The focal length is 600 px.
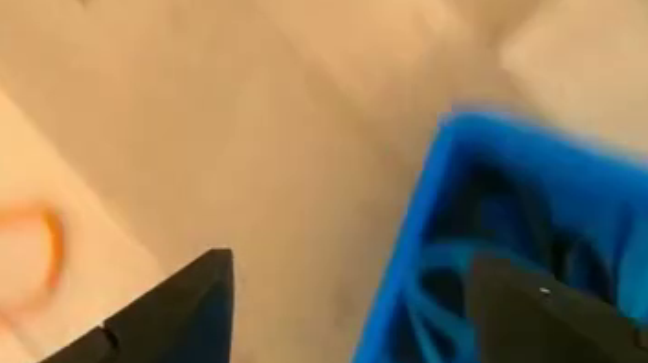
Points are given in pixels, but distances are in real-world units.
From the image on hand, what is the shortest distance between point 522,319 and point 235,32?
0.513ft

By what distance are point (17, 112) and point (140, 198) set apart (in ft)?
0.191

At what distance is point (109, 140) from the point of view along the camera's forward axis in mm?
222

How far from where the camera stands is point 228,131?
21.7 cm

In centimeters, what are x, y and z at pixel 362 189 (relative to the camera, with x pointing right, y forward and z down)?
(1.4, 21.6, 0.3)

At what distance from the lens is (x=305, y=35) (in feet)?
0.685

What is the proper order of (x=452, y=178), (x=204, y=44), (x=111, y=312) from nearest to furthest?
(x=452, y=178)
(x=204, y=44)
(x=111, y=312)

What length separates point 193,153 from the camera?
22.0 centimetres

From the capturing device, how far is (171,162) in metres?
0.221

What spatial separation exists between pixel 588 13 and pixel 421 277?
0.338 ft

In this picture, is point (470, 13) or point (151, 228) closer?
point (470, 13)

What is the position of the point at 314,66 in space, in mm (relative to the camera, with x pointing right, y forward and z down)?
(-3, 210, -40)

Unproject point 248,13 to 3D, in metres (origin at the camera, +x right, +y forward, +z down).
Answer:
(-0.027, 0.209, -0.059)

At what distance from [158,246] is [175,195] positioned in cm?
2.2

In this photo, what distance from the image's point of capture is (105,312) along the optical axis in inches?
9.20

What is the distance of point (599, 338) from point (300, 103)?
153 millimetres

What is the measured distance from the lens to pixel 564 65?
0.202 m

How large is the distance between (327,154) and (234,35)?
0.054 m

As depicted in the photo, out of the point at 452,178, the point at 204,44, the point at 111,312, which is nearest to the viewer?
the point at 452,178

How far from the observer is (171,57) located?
8.46 inches

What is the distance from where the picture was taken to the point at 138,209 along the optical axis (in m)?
0.225

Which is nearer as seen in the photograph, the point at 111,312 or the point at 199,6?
the point at 199,6
